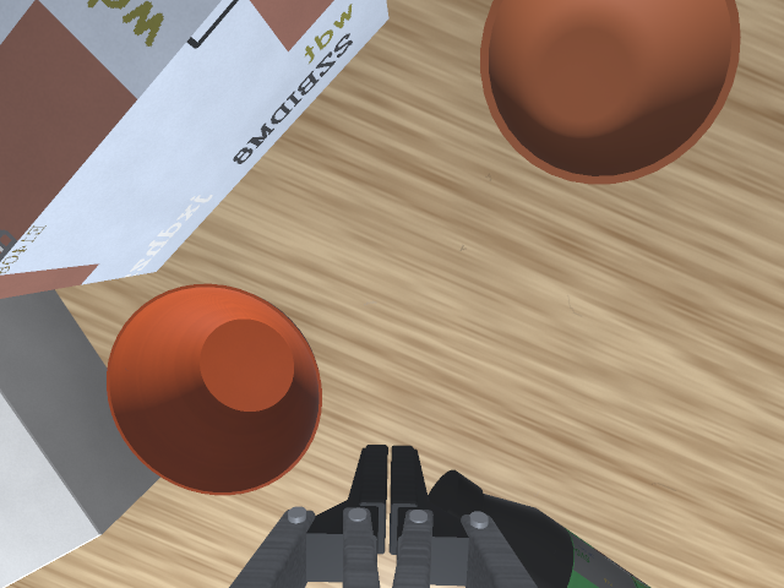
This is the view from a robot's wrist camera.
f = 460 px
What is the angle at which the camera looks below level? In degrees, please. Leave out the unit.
81
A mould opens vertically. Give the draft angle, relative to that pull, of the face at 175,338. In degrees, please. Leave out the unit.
33
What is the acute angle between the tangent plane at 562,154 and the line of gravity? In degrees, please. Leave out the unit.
39
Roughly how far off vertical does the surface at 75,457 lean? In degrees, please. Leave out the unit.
0
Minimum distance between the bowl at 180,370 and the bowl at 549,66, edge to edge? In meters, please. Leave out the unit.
0.10
